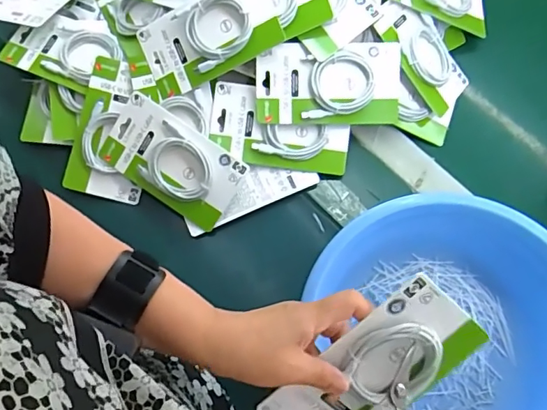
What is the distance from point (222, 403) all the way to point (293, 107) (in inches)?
14.71

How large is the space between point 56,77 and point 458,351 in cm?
58.8

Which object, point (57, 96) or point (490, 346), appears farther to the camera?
point (57, 96)

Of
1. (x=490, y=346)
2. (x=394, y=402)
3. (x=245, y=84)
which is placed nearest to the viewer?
(x=394, y=402)

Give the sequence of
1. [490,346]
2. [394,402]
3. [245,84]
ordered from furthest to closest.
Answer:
[245,84] > [490,346] > [394,402]

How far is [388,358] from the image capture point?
1.353 ft

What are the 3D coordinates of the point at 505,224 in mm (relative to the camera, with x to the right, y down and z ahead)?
(251, 21, 538)

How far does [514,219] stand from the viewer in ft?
1.727

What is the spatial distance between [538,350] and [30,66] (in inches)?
28.87

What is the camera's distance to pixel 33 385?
199mm

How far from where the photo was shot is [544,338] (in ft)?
1.853

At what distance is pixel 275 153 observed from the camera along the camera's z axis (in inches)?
25.55

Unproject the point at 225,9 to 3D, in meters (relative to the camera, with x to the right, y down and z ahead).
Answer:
(-0.060, -0.242, 0.614)

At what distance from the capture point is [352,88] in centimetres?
64.1

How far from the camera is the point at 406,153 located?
0.684 m

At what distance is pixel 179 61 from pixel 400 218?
0.348 meters

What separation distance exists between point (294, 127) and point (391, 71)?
14.3cm

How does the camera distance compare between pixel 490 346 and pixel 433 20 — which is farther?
pixel 433 20

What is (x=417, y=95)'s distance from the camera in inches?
26.94

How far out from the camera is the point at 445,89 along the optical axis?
0.681 meters

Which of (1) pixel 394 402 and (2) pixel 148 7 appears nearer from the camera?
(1) pixel 394 402

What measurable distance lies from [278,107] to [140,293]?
36.5cm

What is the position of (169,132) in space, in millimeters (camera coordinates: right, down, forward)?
(-132, -92, 632)
